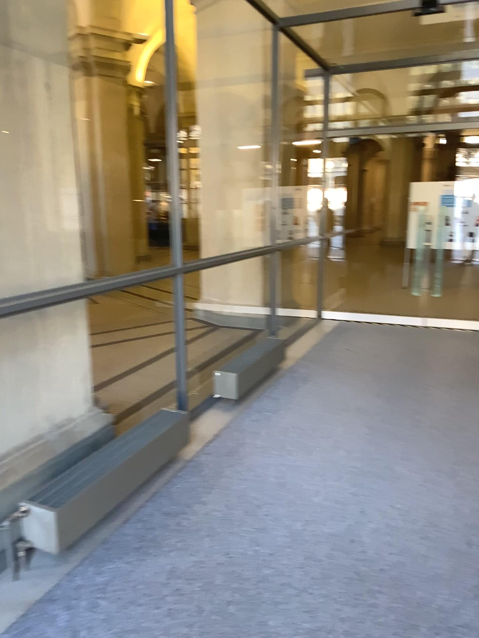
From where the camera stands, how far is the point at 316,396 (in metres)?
4.32

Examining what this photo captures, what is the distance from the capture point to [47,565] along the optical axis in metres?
2.32

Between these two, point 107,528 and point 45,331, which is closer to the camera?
point 107,528

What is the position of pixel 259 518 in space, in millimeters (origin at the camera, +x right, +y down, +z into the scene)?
(105, 1029, 2635)

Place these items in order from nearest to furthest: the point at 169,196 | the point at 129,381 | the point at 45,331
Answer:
the point at 45,331 → the point at 169,196 → the point at 129,381

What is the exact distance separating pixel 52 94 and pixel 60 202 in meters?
0.59

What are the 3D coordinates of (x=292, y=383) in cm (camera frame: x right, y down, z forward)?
(47, 63, 461)

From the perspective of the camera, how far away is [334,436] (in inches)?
140

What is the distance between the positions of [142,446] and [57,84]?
2.10 m

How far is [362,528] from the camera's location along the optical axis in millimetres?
2547

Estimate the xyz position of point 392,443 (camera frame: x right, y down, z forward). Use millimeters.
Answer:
(998, 858, 3445)

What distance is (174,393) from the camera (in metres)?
3.58

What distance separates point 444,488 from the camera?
2.91 meters

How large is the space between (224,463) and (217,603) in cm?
113

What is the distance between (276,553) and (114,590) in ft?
2.34

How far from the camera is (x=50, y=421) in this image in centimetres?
312

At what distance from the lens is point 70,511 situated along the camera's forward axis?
2.36 meters

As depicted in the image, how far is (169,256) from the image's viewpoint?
3510mm

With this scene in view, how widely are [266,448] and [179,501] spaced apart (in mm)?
785

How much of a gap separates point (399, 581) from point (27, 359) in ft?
7.12

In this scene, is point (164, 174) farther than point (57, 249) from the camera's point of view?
Yes

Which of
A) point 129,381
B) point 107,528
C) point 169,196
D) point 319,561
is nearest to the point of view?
point 319,561

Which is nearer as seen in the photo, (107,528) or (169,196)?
(107,528)
